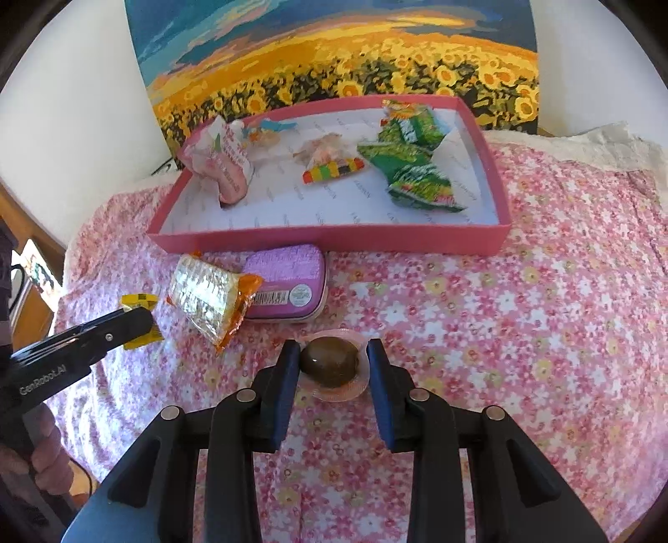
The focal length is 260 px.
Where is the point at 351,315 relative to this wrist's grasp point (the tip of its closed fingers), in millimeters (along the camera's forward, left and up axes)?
(16, -8, 16)

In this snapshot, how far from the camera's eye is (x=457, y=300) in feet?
0.446

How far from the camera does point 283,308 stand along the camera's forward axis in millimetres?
137

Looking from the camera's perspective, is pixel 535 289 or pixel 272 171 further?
pixel 272 171

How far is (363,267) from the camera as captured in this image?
0.159 meters

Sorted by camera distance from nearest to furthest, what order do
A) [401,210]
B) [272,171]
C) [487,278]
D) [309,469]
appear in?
[309,469]
[487,278]
[401,210]
[272,171]

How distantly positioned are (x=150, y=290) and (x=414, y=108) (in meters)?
0.308

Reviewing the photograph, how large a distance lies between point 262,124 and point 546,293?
280mm

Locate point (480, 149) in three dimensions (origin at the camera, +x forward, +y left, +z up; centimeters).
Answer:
(15.7, -11.3, 10.1)

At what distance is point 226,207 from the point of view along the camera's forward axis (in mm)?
215

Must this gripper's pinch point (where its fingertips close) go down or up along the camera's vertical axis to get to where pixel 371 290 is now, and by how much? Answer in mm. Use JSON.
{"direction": "up", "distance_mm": 31}

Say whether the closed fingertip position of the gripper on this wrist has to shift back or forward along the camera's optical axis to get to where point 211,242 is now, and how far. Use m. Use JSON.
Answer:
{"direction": "forward", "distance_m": 0.044}

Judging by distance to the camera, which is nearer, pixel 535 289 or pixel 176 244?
pixel 535 289

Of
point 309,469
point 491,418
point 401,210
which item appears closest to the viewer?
point 491,418

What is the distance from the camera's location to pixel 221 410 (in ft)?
0.220

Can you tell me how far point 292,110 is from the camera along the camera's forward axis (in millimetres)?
234

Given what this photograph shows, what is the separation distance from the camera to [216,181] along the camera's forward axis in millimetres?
184

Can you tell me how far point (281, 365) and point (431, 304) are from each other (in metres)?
0.089

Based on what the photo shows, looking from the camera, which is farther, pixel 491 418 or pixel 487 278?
pixel 487 278

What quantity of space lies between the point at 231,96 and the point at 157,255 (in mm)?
203

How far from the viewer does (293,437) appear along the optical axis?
0.116 m

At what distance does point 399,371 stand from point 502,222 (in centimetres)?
10.7

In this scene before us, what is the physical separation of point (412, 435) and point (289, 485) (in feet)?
0.287

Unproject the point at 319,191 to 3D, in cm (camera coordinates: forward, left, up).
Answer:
(19.5, 1.2, 7.0)

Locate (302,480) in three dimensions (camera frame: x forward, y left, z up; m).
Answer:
(0.103, 0.017, -0.104)

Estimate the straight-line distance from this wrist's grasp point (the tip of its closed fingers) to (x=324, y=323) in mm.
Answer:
23

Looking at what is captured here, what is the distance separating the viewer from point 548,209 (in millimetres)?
142
